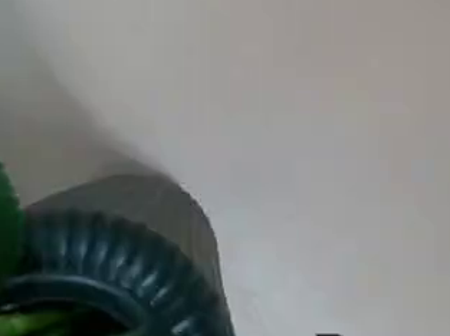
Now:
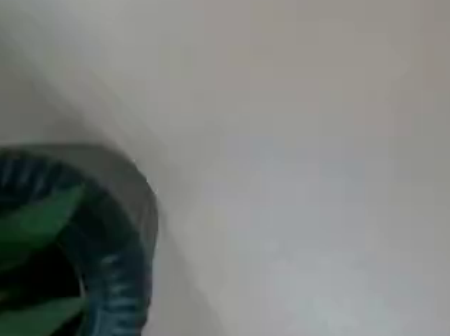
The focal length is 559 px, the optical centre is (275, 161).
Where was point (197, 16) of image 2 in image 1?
[272, 57]
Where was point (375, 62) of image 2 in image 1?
[435, 121]
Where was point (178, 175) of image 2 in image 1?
[235, 222]
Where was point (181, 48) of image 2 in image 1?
[252, 88]
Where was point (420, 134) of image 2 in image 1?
out of view
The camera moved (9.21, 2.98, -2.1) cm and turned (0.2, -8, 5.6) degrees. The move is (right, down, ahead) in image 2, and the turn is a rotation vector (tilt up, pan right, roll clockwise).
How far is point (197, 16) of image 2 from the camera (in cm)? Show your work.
Match in image 1: (272, 57)
Lens distortion: small
With the camera's turn undone = (272, 57) rotated by (-0.2, 8, -5.6) degrees = (340, 55)
Shift in x = 340 − 197 = 143 px
Pixels from centre = 340 − 275 = 65 px
Depth = (focal length × move right − pixels from centre × move ahead) ÷ shift = (559 × 9.21 − 65 × (-2.1)) ÷ 143 = (5148.39 − (-136.5)) ÷ 143 = 5284.89 ÷ 143 = 37.0 cm
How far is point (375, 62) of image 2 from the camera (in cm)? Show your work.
Match in image 1: (435, 121)
Lens distortion: small
With the camera's turn undone = (435, 121) rotated by (-0.2, 8, -5.6) degrees = (518, 101)
Shift in x = 518 − 375 = 143 px
Pixels from centre = 518 − 275 = 243 px
Depth = (focal length × move right − pixels from centre × move ahead) ÷ shift = (559 × 9.21 − 243 × (-2.1)) ÷ 143 = (5148.39 − (-510.3)) ÷ 143 = 5658.69 ÷ 143 = 39.6 cm
